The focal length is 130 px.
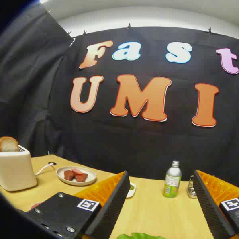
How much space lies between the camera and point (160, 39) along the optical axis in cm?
85.2

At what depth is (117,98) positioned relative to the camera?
89.7 cm

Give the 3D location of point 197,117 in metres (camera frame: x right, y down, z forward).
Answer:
(0.463, -0.017, 0.688)

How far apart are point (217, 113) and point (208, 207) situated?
79.6 cm

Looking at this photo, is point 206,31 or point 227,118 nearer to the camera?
point 227,118

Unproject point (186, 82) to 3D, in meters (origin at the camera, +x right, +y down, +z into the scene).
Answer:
(0.412, -0.282, 0.734)

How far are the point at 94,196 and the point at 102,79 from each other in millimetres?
978

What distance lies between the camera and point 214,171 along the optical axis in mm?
610

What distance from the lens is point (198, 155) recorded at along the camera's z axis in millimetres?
662

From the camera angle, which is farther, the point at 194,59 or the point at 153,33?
the point at 153,33

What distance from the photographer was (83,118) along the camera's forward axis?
100.1 centimetres

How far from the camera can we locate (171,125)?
0.744 m

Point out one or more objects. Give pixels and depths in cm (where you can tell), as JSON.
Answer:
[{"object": "bottle", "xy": [172, 179], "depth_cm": 41.3}, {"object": "bread slice", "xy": [8, 144]}, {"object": "small shaker", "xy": [191, 188]}, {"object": "toaster", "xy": [11, 167]}]

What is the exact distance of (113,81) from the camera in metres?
0.934

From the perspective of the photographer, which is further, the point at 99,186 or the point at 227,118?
the point at 227,118

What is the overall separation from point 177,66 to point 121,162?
0.842 m

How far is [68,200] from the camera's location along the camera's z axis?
7.4 cm

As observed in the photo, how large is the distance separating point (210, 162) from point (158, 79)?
0.703 meters
